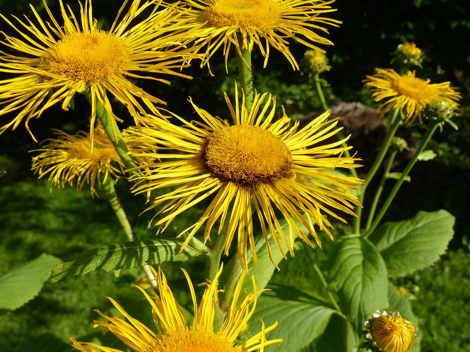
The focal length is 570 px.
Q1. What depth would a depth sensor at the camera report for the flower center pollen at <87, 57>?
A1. 279 mm

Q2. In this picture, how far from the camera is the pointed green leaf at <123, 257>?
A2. 275 mm

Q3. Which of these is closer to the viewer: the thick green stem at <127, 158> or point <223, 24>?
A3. The thick green stem at <127, 158>

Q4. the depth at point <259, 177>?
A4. 290 mm

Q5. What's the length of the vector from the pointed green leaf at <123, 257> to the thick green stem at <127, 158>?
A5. 49 mm

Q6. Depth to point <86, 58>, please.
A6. 278 mm

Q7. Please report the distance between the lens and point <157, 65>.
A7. 283 mm

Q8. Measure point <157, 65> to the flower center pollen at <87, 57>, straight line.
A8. 34 mm

